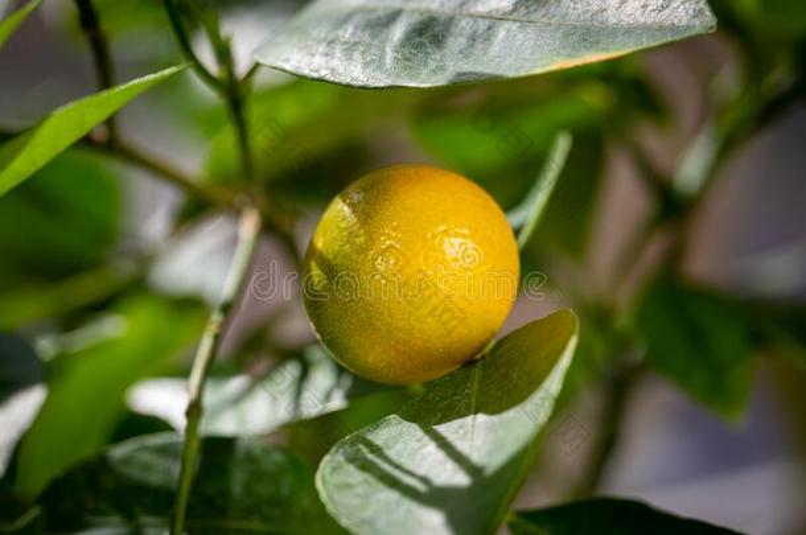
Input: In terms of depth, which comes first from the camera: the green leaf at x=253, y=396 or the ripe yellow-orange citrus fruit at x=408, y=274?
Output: The ripe yellow-orange citrus fruit.
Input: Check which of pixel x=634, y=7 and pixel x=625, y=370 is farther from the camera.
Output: Pixel x=625, y=370.
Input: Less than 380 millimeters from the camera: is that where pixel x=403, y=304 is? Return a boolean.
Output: True
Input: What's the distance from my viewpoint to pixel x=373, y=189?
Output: 238 millimeters.
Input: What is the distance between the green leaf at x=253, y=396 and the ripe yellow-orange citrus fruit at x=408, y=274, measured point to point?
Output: 70 millimeters.
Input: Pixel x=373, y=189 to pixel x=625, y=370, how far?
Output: 163 millimeters.
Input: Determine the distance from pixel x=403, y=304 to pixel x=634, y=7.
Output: 63 millimeters.
